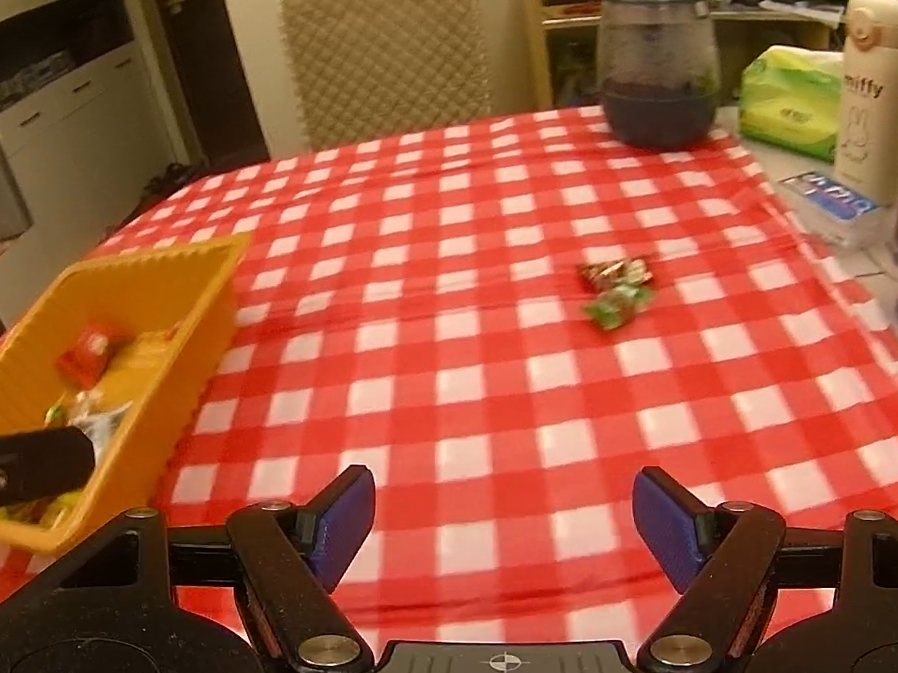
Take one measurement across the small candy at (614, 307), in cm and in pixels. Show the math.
True span ~ 4.1 cm
Edges: (595, 322), (644, 285)
Apparent span = sqrt((644 - 595)**2 + (322 - 285)**2) = 61 px
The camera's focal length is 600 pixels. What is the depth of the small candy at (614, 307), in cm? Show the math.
Depth = focal length * true span / apparent span = 600 * 4.1 / 61 = 40.3 cm
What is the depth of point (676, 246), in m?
0.432
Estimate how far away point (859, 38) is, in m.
0.378
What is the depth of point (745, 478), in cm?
27.3
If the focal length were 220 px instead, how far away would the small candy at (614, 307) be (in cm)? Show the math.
Depth = focal length * true span / apparent span = 220 * 4.1 / 61 = 14.8 cm
